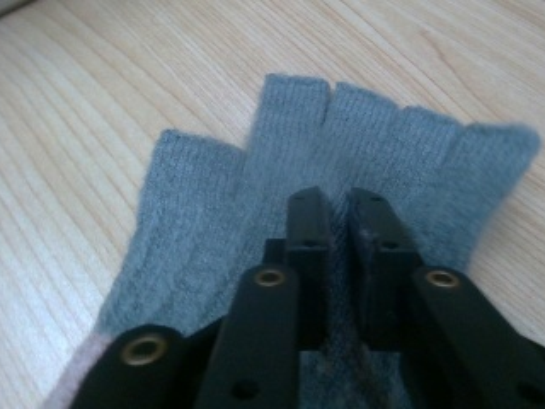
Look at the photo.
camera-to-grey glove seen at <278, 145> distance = 110 mm.
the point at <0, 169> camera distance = 136 mm.
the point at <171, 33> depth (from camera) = 162 mm.
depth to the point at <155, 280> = 95 mm.
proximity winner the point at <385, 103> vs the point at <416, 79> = The point at <385, 103>.
